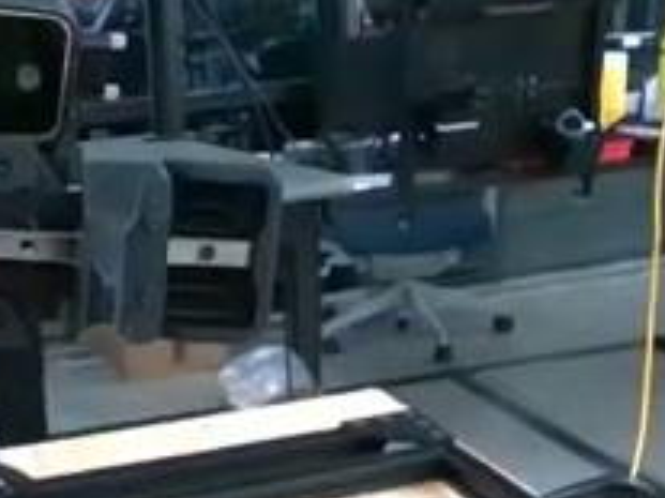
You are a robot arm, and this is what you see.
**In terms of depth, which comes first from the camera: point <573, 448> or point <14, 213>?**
point <14, 213>

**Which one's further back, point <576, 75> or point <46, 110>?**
point <576, 75>

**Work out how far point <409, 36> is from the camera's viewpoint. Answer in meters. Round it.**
2.3

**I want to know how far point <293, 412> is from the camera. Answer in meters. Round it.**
0.8

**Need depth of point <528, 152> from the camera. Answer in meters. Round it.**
2.5

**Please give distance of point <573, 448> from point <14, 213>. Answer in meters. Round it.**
2.7

